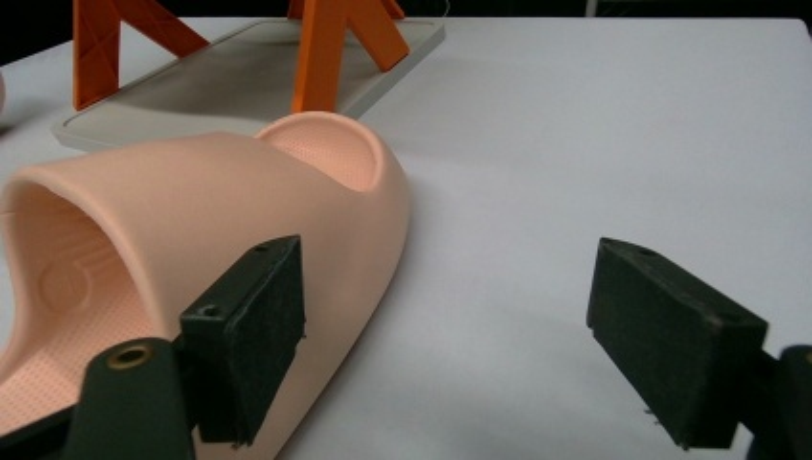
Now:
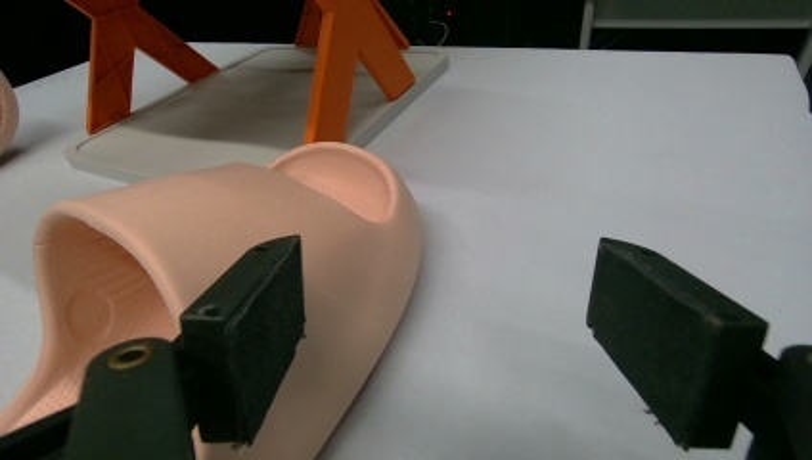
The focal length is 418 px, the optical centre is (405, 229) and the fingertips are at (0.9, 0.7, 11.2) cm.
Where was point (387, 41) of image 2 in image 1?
[380, 10]
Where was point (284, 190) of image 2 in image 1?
[267, 160]
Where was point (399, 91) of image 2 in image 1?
[392, 62]
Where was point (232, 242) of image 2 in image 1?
[209, 214]
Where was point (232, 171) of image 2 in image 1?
[213, 140]
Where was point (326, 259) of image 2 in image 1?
[307, 228]
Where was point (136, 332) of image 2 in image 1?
[116, 306]
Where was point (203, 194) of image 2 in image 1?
[177, 161]
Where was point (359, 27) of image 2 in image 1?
out of view
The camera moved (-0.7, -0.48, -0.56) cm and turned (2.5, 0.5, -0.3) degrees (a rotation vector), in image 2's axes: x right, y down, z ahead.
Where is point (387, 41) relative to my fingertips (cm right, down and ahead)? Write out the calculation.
Match in image 1: (380, 10)
Lens distortion: small
Corrected for the turn = (380, 10) rotated by (-2.5, -0.5, 0.3) degrees = (378, 32)
Parallax in x = 378 − 387 = -9 px, too small to triangulate
Estimated depth ≈ 29.1 cm
Right of the camera = (x − centre x) × depth / focal length = (387 − 405) × 29.1 / 418 = -1.3 cm
Down from the camera = (y − centre y) × depth / focal length = (41 − 229) × 29.1 / 418 = -13.1 cm
From the fingertips = (right, down, depth) − fingertips = (-1.3, -13.1, 29.1) − (0.9, 0.7, 11.2) = (-2.2, -13.8, 17.9) cm
Between the fingers? no
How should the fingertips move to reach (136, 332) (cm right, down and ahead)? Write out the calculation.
Match in image 1: (116, 306)
Lens distortion: small
Corrected for the turn = (116, 306) rotated by (-2.5, -0.5, 0.3) degrees = (107, 324)
Parallax in x = 107 − 136 = -29 px
Pixels from centre = 107 − 405 = -298 px
Depth = (focal length × move right − pixels from centre × move ahead) / parallax = (418 × (-0.7) − (-298) × (-0.56)) / (-29) = (-292.6 − 166.88) / (-29) = -459.48 / (-29) = 15.8 cm
Right of the camera = (x − centre x) × depth / focal length = (136 − 405) × 15.8 / 418 = -10.2 cm
Down from the camera = (y − centre y) × depth / focal length = (332 − 229) × 15.8 / 418 = 3.9 cm
From the fingertips = (right, down, depth) − fingertips = (-10.2, 3.9, 15.8) − (0.9, 0.7, 11.2) = (-11.1, 3.2, 4.6) cm
Between the fingers? no
